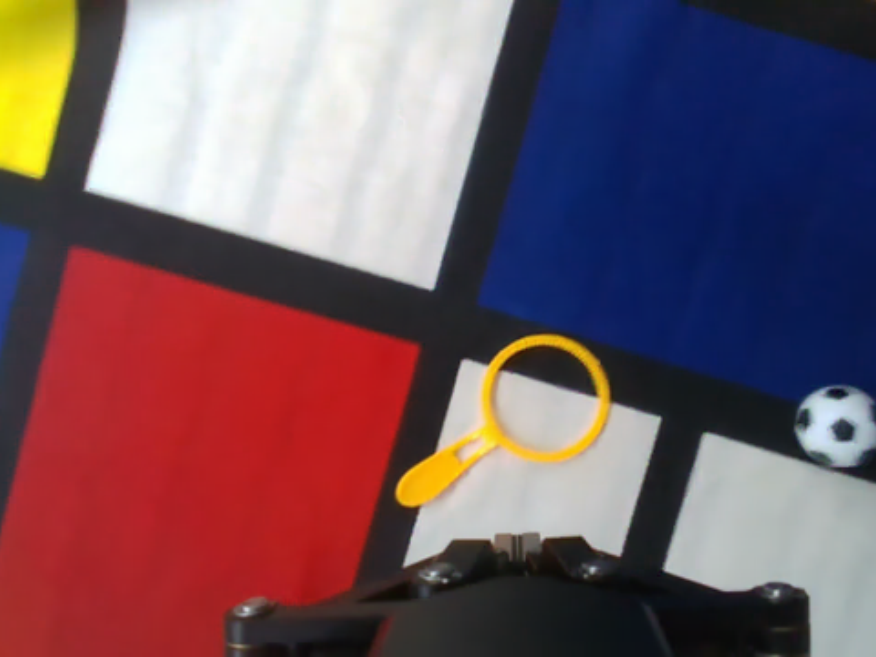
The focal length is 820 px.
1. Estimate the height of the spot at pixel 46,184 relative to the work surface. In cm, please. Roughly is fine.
0
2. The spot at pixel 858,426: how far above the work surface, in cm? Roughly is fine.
3
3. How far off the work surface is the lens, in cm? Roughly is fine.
38
